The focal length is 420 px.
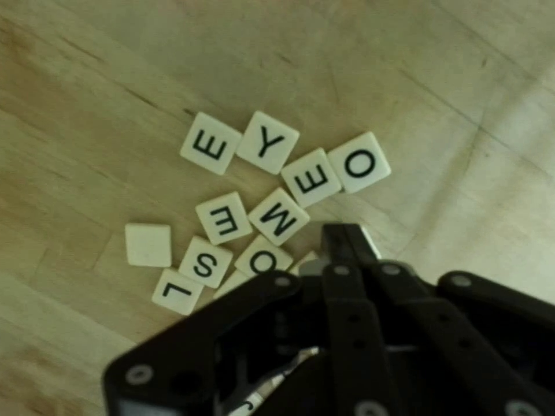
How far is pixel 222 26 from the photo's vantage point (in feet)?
0.49

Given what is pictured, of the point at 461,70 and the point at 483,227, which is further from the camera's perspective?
the point at 483,227

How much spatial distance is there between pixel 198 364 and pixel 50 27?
0.438 ft

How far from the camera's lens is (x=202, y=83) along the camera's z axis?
0.16 meters

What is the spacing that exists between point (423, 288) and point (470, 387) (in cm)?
4.5

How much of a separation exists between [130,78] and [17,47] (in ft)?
0.14

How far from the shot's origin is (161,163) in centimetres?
16.7

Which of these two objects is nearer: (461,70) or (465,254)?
(461,70)

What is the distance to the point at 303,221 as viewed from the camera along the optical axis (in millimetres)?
171

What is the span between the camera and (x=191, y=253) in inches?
6.96

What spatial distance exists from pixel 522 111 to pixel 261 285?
0.386 feet

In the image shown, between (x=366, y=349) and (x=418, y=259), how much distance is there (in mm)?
103

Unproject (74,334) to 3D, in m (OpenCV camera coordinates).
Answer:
(-0.096, 0.060, 0.197)

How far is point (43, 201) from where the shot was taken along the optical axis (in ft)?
0.57

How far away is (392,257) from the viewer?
181 mm

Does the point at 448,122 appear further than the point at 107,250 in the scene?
No

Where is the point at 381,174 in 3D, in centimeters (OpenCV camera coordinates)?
(3.9, -1.3, 16.4)

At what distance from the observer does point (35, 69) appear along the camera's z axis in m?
0.16

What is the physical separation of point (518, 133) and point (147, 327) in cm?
17.5

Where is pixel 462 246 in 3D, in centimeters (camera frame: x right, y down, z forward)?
(7.6, 1.6, 17.8)

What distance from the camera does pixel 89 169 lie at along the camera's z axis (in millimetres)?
169
